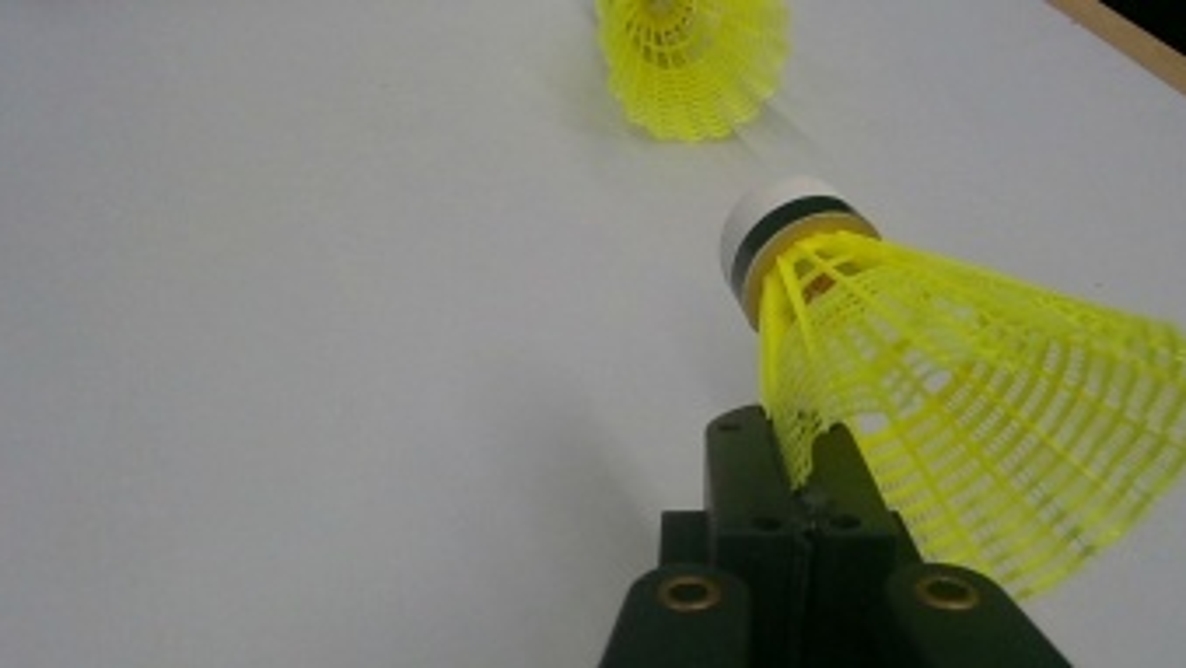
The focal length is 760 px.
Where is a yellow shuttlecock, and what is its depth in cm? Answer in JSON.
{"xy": [694, 50], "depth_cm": 28.5}
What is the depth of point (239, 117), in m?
0.242
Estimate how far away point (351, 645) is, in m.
0.154
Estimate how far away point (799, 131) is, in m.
0.293
